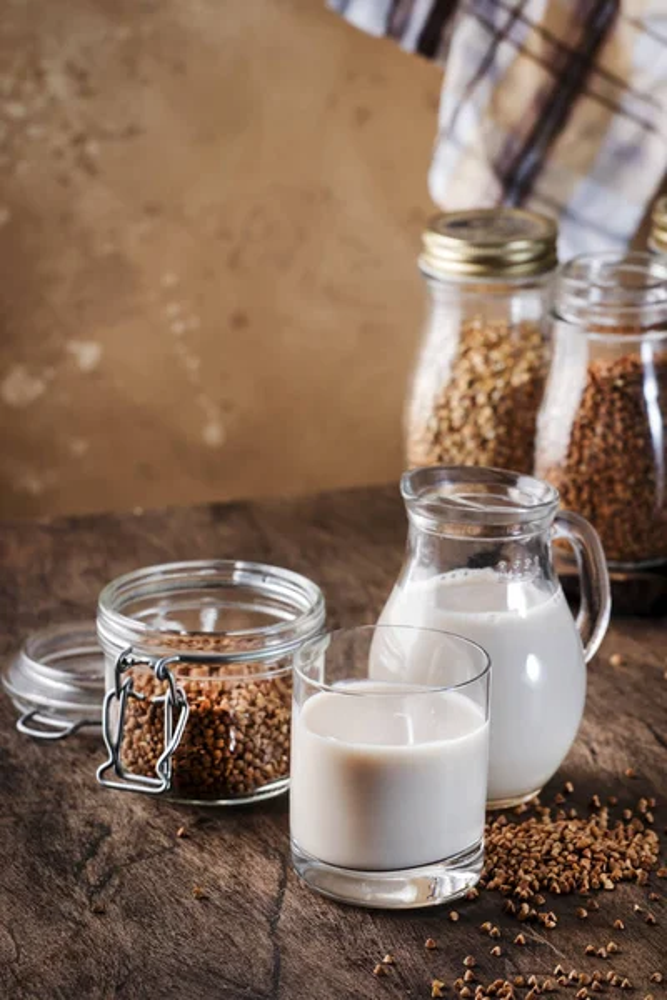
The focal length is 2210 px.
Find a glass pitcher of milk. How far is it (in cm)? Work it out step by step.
Location: (502, 610)
Edges: (462, 467), (546, 780)
Span in pixels = √((546 − 462)² + (780 − 467)²) = 324 px
Actual span ≈ 14.0 cm
Depth = focal length × actual span / span in pixels = 2210 × 14.0 / 324 = 95.5 cm
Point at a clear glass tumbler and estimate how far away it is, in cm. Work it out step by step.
Location: (391, 765)
Edges: (387, 905), (394, 625)
Span in pixels = √((394 − 387)² + (905 − 625)²) = 280 px
Actual span ≈ 11.2 cm
Depth = focal length × actual span / span in pixels = 2210 × 11.2 / 280 = 88.4 cm
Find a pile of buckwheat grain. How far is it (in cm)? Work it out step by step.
Location: (566, 855)
Edges: (484, 872), (657, 839)
Span in pixels = √((657 − 484)² + (872 − 839)²) = 176 px
Actual span ≈ 7.4 cm
Depth = focal length × actual span / span in pixels = 2210 × 7.4 / 176 = 92.9 cm
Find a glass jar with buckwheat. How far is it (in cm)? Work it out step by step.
Location: (482, 339)
Edges: (466, 462), (499, 209)
Span in pixels = √((499 − 466)² + (462 − 209)²) = 255 px
Actual span ≈ 13.9 cm
Depth = focal length × actual span / span in pixels = 2210 × 13.9 / 255 = 120.5 cm
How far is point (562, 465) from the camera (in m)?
1.167
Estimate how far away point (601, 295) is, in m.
1.171
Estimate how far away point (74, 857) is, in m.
0.925
